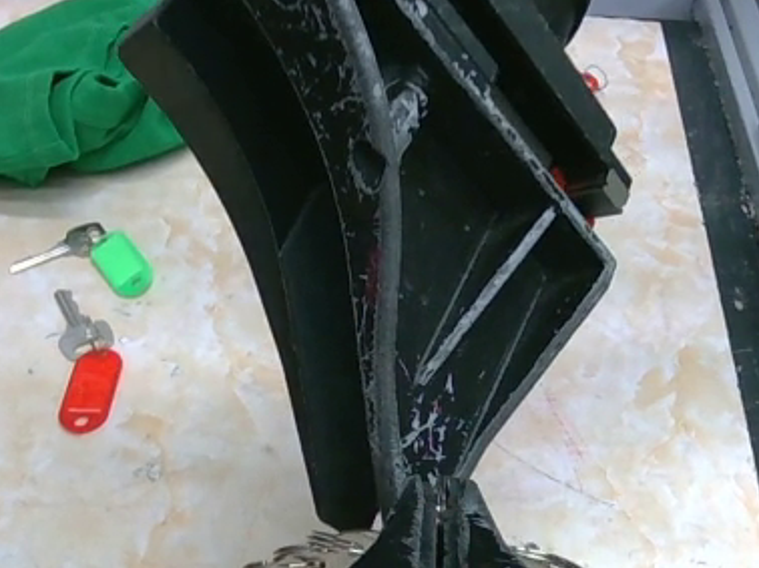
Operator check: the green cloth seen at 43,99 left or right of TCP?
left
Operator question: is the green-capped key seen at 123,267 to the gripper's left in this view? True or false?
true
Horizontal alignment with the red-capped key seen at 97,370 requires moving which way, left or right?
left
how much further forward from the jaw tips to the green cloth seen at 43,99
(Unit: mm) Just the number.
310
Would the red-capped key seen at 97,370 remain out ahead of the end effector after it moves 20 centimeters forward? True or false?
false
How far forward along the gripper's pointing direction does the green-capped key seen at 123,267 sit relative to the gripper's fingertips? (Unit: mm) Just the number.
234
